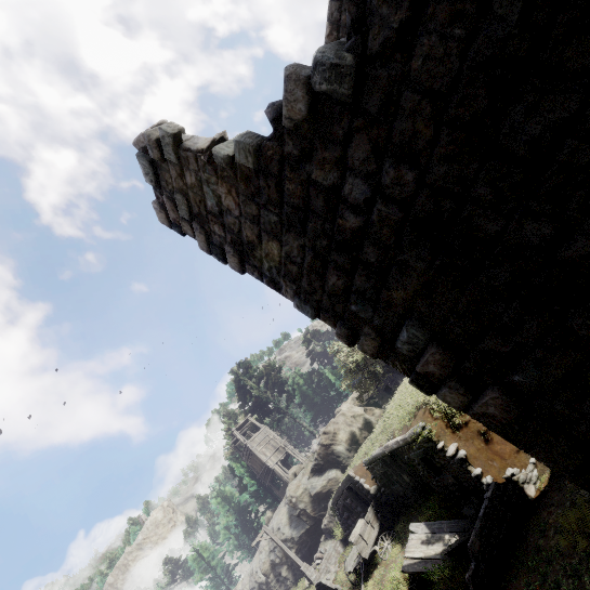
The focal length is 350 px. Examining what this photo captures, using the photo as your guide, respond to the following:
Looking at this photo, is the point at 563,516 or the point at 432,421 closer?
the point at 563,516

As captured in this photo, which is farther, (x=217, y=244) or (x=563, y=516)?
(x=563, y=516)

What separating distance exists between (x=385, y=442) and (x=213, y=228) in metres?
12.2

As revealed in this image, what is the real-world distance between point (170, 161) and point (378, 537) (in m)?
19.7

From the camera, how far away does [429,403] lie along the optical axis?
1146 centimetres

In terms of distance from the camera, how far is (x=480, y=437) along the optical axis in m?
10.2

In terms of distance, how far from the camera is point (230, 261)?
6385 mm

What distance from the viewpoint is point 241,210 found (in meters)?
5.29

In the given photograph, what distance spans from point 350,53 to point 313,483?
30678 millimetres

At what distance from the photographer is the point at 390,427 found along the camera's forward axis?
46.3 ft

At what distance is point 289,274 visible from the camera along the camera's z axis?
217 inches

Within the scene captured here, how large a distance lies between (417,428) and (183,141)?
10.3m

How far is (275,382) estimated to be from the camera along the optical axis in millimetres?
46268

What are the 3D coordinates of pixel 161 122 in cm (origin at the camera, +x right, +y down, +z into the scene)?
(-225, -290, 584)

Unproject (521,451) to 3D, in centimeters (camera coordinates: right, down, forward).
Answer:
(628, 436, 962)

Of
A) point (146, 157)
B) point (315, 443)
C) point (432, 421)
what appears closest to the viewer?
point (146, 157)

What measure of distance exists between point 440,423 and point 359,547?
27.7 feet

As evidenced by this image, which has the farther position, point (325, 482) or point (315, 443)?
point (315, 443)

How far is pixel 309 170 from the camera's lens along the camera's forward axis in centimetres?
399

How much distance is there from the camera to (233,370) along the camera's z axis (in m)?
47.8

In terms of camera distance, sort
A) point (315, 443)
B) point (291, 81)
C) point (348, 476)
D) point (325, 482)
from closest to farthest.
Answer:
point (291, 81) < point (348, 476) < point (325, 482) < point (315, 443)

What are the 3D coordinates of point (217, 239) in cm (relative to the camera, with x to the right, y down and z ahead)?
(-143, -101, 632)

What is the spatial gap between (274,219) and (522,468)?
983 cm
